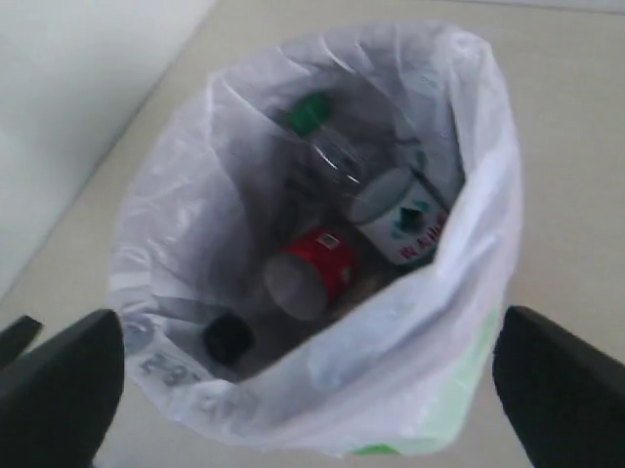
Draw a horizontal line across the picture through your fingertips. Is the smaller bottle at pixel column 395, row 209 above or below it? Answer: above
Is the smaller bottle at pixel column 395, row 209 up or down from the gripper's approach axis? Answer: down
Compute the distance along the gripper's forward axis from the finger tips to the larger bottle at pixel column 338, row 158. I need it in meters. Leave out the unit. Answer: 0.27
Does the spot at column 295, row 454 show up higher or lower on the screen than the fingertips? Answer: lower
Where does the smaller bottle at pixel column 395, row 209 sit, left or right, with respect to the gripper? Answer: right
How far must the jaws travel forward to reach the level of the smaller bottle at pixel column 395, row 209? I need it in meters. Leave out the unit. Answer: 0.24
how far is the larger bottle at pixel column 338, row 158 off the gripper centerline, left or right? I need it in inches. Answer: right by 1
